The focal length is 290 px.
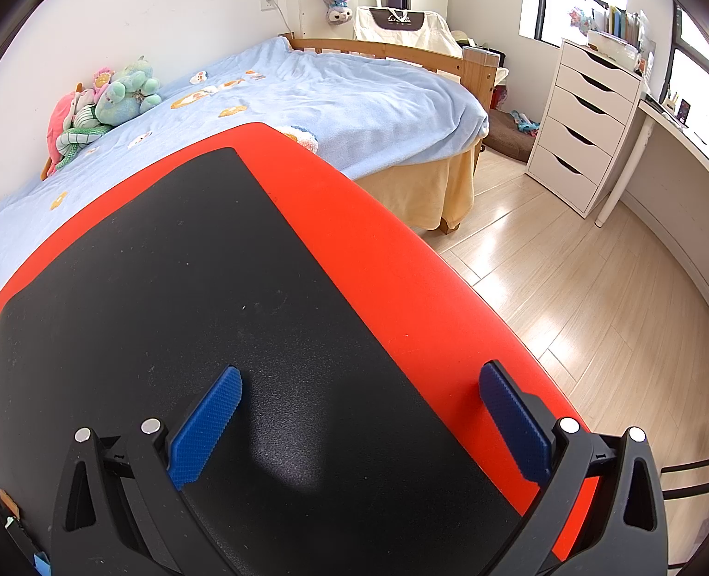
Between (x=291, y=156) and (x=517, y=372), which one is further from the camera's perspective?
(x=291, y=156)

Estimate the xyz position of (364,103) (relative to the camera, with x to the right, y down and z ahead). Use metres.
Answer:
(0.016, -0.320, 0.420)

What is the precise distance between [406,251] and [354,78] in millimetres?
685

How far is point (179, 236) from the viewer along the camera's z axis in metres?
0.166

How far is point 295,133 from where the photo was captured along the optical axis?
367 millimetres

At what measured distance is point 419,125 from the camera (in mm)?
441

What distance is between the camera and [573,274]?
0.722 meters

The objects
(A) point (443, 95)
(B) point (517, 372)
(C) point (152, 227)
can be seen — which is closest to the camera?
(B) point (517, 372)

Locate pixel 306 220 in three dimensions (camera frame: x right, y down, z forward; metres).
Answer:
(-0.029, -0.040, 0.166)

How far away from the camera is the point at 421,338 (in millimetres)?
121

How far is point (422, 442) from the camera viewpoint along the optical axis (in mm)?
95

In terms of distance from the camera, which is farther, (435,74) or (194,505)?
(435,74)

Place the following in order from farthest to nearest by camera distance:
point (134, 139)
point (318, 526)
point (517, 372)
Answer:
1. point (134, 139)
2. point (517, 372)
3. point (318, 526)

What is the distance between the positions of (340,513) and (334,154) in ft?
1.411

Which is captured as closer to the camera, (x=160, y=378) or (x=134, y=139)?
(x=160, y=378)

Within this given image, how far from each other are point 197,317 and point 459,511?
0.484ft

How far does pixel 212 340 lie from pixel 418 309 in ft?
0.324

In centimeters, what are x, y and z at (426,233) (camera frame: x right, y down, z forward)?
(21.4, -16.3, 81.8)

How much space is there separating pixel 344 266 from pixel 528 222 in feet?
3.182

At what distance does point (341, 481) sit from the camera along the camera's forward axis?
3.44 inches

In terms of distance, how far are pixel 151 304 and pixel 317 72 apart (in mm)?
841

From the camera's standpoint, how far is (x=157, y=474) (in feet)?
0.147

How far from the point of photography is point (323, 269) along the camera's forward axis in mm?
144
